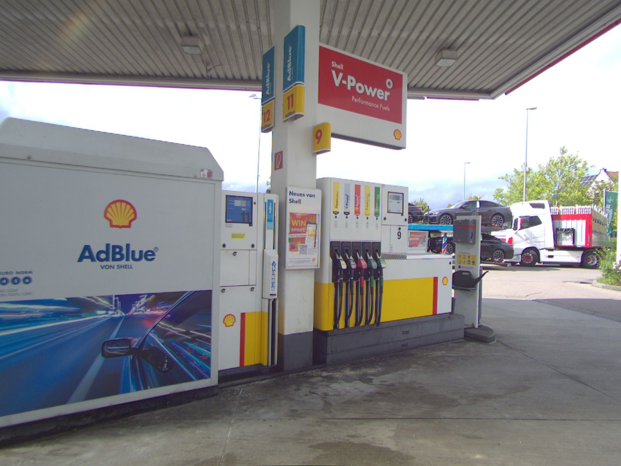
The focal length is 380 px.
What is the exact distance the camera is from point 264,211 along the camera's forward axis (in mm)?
4047

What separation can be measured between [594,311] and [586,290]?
436 centimetres

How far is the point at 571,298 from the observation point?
10.4 metres

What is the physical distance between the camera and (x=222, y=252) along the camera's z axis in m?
3.79

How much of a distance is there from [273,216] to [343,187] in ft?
3.03

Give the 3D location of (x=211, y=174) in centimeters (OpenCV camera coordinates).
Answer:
(-92, -53, 355)

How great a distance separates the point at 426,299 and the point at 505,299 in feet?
19.1

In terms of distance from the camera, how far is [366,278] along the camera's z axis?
4.70 m

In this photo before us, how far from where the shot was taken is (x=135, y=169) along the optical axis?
3160mm

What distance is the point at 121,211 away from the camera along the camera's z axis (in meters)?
3.12

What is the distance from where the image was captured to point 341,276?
454cm

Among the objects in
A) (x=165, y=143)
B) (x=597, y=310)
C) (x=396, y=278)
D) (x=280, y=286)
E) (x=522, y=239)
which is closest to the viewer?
(x=165, y=143)

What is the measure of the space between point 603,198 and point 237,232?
158ft

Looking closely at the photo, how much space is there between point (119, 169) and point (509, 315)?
7.54m

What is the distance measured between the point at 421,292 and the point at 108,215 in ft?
13.3

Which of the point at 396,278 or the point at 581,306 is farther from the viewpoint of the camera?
the point at 581,306

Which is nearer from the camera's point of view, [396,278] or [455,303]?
[396,278]

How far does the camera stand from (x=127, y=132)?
3.11m

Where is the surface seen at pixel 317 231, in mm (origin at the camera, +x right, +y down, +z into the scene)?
(77, -21, 4477)

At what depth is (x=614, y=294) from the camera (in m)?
11.5

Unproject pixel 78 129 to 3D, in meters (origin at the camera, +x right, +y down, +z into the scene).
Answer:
(-1.83, -0.78, 2.99)

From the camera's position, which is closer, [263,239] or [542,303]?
[263,239]

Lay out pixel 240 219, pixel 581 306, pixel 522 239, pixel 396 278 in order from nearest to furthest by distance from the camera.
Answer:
pixel 240 219 < pixel 396 278 < pixel 581 306 < pixel 522 239
